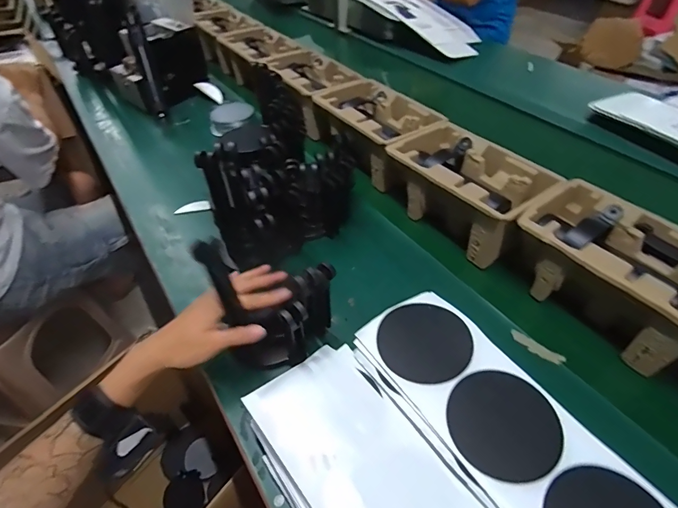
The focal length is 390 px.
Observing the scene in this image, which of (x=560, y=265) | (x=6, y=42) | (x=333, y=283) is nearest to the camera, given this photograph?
(x=560, y=265)

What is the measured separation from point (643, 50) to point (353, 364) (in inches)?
101.65

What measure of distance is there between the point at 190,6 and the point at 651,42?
2285mm

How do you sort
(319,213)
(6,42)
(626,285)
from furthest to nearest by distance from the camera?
(6,42) > (319,213) > (626,285)

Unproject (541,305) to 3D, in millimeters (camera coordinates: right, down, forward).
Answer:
(288, 73, 561)

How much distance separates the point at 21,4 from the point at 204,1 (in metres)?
0.775

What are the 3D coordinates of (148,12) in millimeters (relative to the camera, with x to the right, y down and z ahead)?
(-505, -639, 1042)

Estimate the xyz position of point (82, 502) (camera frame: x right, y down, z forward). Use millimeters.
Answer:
(-648, 628, 994)

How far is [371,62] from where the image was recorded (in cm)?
139.7

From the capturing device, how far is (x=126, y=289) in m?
1.471

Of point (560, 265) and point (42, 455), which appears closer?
point (42, 455)

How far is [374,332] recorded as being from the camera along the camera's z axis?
1.358 feet

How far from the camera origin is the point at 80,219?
920 millimetres

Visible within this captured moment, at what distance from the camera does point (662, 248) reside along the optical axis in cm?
47.3

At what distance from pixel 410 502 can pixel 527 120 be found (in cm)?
106.0

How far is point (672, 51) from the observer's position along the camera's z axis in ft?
6.253

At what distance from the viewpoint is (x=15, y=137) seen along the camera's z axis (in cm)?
72.8

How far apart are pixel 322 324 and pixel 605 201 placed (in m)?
0.401

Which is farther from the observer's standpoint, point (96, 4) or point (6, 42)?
point (6, 42)

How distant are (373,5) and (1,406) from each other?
1.488 meters

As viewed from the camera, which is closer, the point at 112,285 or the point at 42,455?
the point at 42,455

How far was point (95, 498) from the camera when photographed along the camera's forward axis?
3.325 ft

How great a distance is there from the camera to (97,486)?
1017mm
